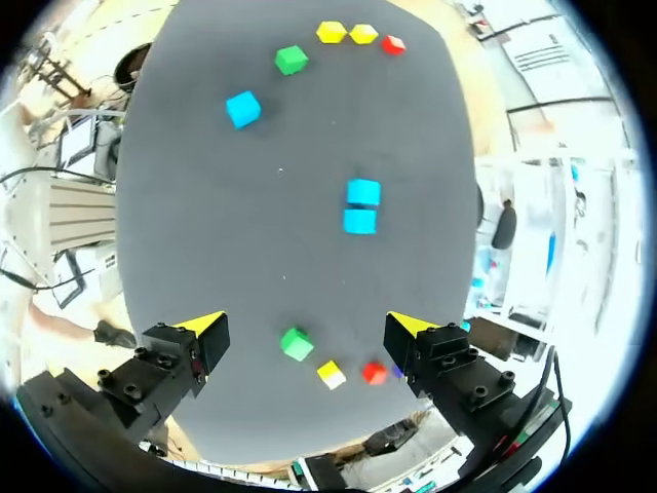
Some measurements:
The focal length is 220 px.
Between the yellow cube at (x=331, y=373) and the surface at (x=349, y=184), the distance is 28.2cm.
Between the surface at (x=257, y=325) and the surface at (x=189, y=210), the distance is 16.9cm.
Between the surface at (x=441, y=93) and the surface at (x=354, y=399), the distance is 65.6cm.
